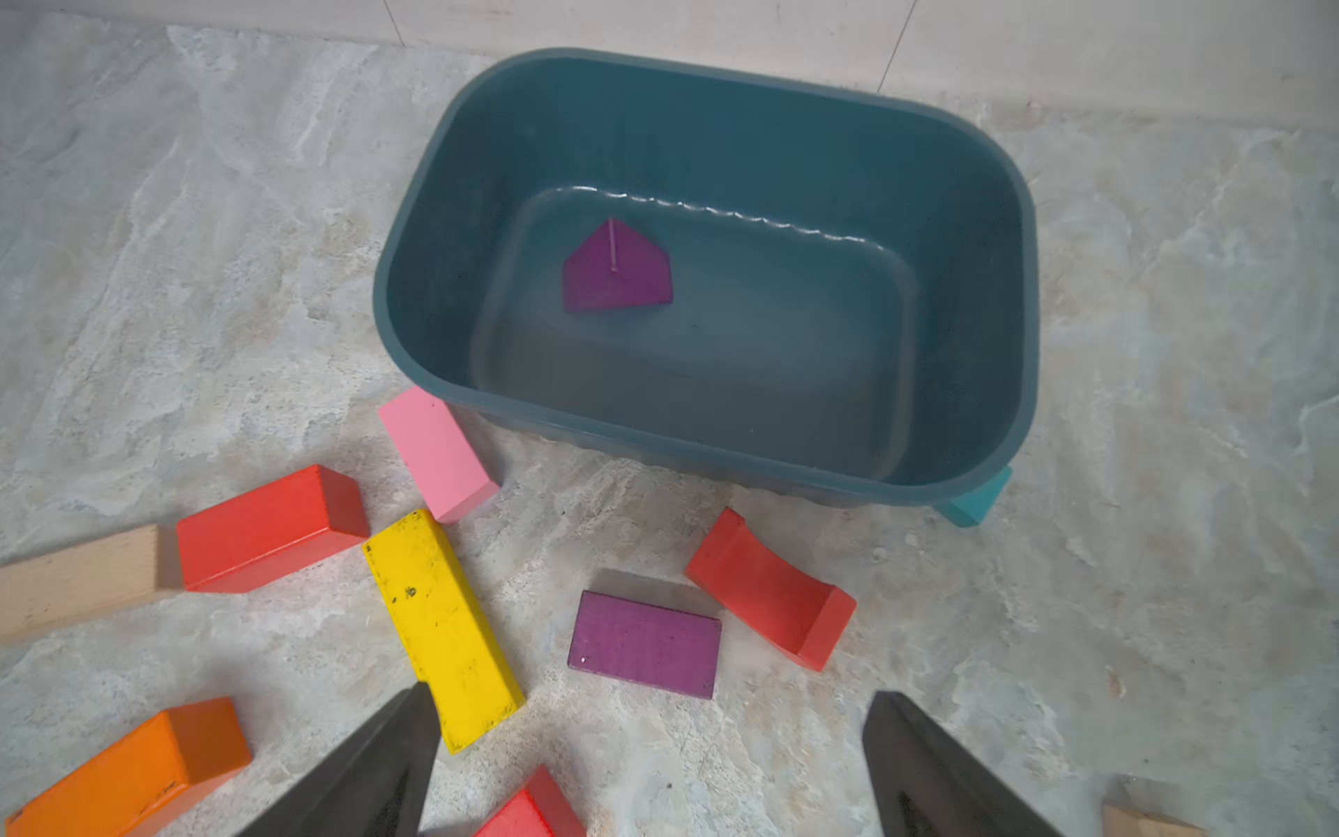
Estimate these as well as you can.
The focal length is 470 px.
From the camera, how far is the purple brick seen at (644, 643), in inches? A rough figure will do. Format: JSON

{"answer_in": 8}

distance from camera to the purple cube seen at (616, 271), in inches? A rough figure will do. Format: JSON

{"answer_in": 9}

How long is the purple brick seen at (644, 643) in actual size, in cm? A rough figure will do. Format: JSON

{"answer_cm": 6}

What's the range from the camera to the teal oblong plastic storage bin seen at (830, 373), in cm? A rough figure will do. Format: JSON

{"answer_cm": 24}

